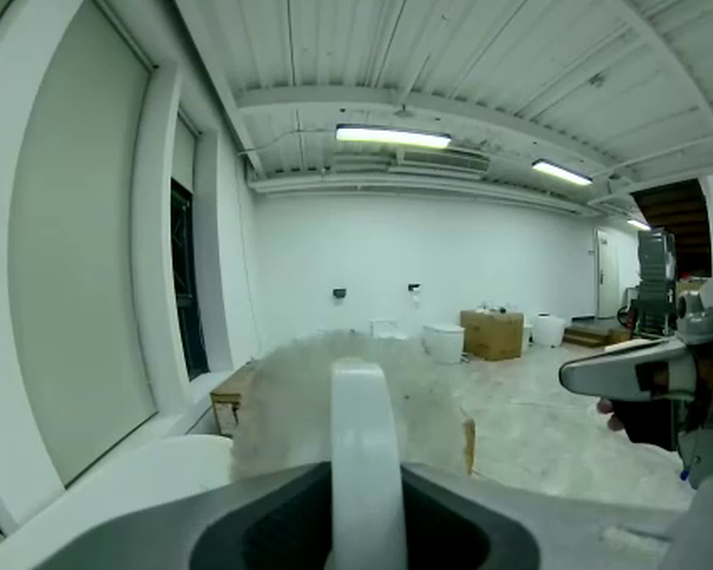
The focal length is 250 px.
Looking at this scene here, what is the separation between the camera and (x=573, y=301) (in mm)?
3963

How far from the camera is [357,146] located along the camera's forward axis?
3.02 metres

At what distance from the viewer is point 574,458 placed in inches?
38.11

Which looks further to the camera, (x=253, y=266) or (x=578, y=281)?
(x=578, y=281)

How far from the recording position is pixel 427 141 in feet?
7.84

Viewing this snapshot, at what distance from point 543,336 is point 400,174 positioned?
132.97 inches

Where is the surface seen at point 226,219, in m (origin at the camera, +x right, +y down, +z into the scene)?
(-1.152, -0.621, 2.165)

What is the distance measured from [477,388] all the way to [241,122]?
3320 millimetres

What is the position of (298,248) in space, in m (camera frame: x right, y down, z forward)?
(-0.760, -0.501, 3.363)

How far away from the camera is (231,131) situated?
2367mm

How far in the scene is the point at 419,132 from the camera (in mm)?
2304

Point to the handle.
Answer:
[365,477]

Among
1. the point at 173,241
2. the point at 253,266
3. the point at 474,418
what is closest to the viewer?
the point at 474,418

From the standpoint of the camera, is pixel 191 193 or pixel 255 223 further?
pixel 255 223

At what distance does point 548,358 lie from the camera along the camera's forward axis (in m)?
2.89

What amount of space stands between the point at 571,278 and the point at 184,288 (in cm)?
577.5

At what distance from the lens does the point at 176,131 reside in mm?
1614

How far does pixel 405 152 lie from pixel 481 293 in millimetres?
2272
